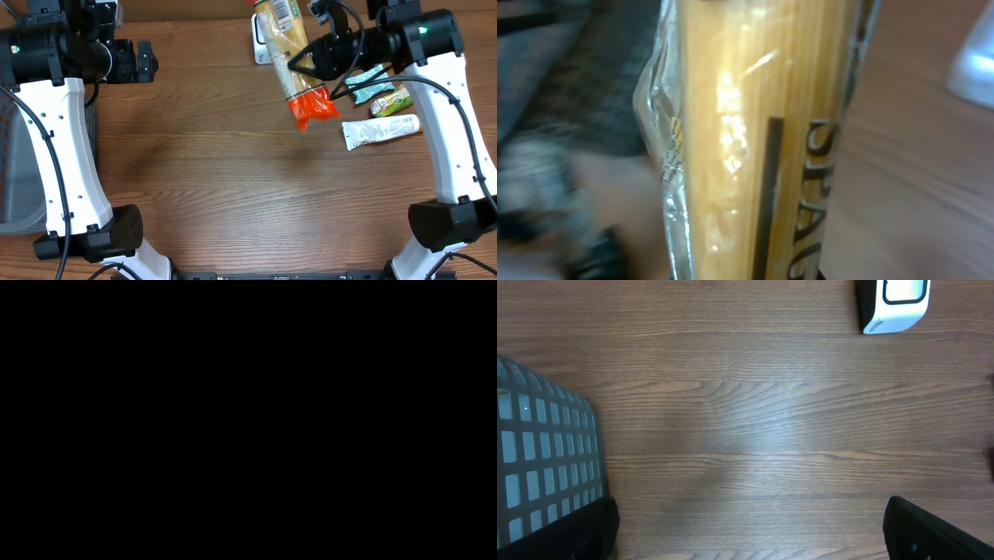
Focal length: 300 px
- In this photo, does point (x=944, y=205) lie less than 70 centimetres from the point the shot was taken from?
1: Yes
2: No
- 1
- Report the depth value at point (x=978, y=199).
1: 32.6 centimetres
2: 16.9 centimetres
- 1
- Which sits in front relative to the camera, point (x=877, y=98) or point (x=982, y=106)?
1: point (x=982, y=106)
2: point (x=877, y=98)
- 1
- I'd like the distance from the camera to point (x=862, y=205).
1: 19.3 centimetres
2: 38.6 centimetres
3: 9.6 centimetres
4: 77.4 centimetres
- 2
